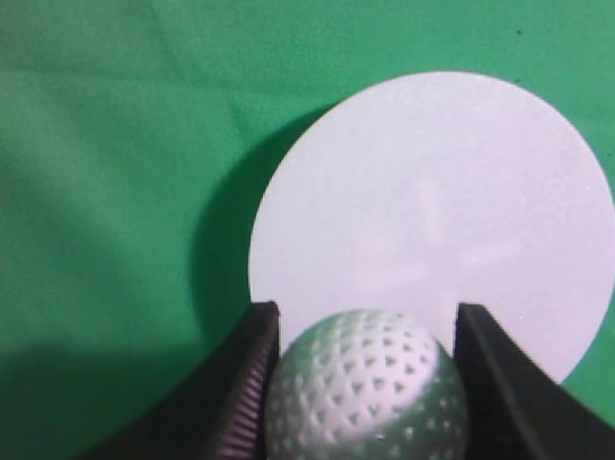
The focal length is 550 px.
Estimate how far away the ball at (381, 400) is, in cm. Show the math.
Actual size ≈ 3.5 cm
Opposite edges: (268, 400), (465, 400)
Size in the image = 465 - 268 = 197 px
Depth = focal length * actual size / size in the image = 550 * 3.5 / 197 = 9.8 cm
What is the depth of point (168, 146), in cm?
18.1
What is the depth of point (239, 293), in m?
0.185
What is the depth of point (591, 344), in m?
0.188
